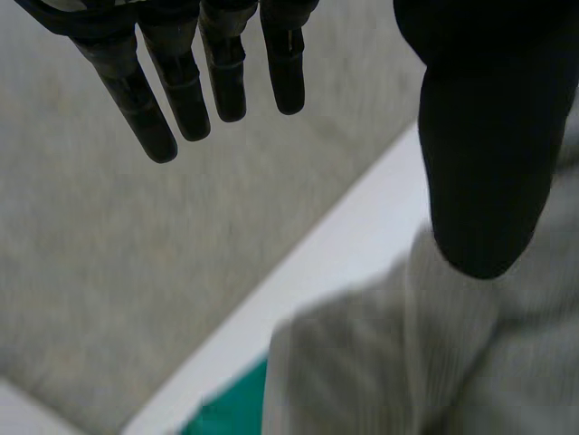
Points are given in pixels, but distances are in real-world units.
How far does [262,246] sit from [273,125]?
0.201m

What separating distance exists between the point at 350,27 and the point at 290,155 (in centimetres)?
25.4

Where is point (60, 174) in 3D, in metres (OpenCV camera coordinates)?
(-0.319, -0.064, 0.488)

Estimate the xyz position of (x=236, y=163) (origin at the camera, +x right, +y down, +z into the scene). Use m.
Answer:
(-0.086, -0.091, 0.568)

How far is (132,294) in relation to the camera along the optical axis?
1.731ft

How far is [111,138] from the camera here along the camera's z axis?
1.661 ft

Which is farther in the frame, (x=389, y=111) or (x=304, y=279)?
(x=389, y=111)

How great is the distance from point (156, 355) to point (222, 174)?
0.298m

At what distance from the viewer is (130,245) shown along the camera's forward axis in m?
0.523

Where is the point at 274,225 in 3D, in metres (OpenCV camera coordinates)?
(-0.027, 0.008, 0.595)

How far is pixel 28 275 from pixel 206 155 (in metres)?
0.297

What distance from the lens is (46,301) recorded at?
491 mm

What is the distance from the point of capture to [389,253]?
14.92 inches

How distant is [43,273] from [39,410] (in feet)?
0.608

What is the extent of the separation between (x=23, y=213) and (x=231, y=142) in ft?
0.996

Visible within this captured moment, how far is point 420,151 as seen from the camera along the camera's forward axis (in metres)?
0.538

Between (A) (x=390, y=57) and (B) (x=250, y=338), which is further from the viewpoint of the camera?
(A) (x=390, y=57)

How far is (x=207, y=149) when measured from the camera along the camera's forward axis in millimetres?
552

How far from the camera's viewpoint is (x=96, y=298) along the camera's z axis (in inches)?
20.13

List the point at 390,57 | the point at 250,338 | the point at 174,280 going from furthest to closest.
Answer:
the point at 390,57 > the point at 174,280 > the point at 250,338

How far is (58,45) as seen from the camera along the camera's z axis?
47.9cm

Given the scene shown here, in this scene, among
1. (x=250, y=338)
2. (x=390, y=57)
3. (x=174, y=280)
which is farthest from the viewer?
(x=390, y=57)
